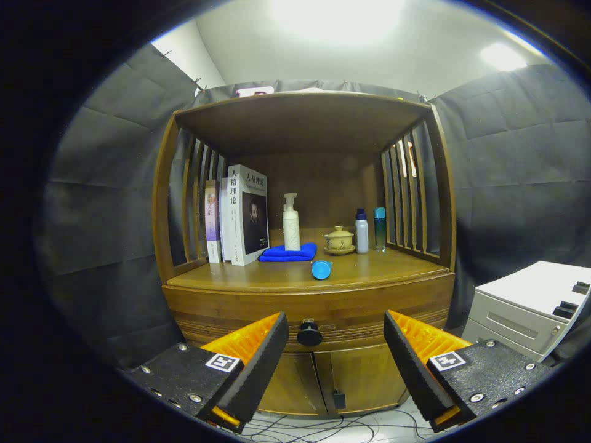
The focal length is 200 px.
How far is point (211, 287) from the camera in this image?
30.0 centimetres

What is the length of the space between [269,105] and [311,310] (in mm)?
426

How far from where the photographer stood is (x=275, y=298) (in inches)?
10.99

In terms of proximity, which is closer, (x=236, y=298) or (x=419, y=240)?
(x=236, y=298)

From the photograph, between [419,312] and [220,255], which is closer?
[419,312]

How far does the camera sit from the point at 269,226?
0.644 m

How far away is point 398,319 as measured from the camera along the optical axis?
0.114 meters

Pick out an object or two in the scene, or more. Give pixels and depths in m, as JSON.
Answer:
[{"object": "closed brown wooden drawer", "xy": [316, 314], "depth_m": 0.274}, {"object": "small blue round cap", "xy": [321, 269], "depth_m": 0.320}, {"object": "dark brown wooden cabinet", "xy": [305, 370], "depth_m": 0.269}]

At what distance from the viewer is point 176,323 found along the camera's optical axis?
0.951 feet

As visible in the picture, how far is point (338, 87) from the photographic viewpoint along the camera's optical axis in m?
1.097

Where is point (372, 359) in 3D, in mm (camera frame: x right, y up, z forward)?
(125, -287, 262)

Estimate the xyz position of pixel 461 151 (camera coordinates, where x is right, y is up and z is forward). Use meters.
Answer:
(0.978, 0.521, 0.847)

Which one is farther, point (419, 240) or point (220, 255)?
point (220, 255)

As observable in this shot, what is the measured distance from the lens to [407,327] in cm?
10.0

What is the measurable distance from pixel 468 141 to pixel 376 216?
1.002 metres

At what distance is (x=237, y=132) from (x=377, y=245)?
523 mm

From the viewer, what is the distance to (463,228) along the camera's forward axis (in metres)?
0.859

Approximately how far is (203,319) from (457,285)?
1298mm
